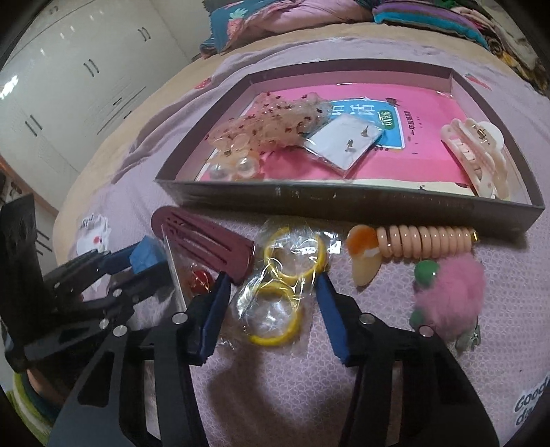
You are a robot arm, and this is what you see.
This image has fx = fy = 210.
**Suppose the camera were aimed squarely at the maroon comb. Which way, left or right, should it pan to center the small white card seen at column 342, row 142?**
Right

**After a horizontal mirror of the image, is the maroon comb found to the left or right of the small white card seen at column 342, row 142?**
Right

